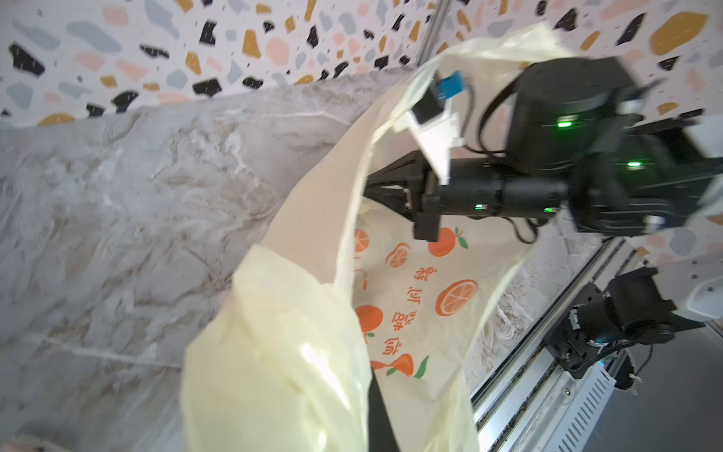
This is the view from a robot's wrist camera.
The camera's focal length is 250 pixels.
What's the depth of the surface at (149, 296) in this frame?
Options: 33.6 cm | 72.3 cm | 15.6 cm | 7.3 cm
33.6 cm

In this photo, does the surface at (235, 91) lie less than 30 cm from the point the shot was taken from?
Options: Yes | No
No

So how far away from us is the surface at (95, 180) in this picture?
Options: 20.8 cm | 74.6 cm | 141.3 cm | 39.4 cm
39.4 cm

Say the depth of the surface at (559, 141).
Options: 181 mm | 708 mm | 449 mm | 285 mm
181 mm

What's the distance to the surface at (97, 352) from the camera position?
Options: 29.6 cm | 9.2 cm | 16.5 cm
29.6 cm

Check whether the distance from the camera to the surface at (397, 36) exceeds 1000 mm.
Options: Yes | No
No

